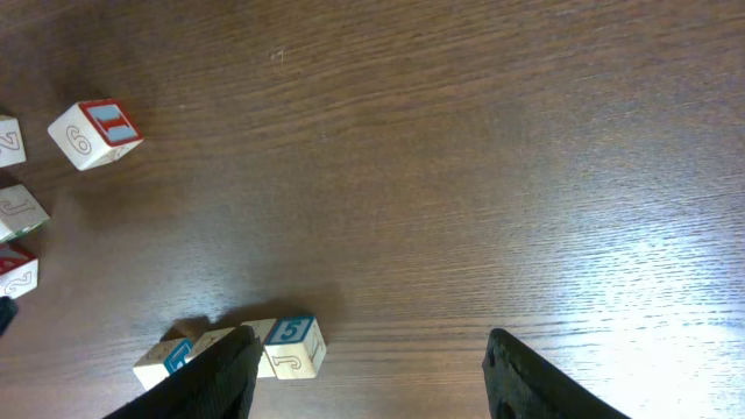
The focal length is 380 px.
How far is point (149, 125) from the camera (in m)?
0.245
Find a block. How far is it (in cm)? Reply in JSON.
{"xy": [94, 133], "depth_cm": 21.8}
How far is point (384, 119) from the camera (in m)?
0.218
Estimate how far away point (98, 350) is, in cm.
33.3
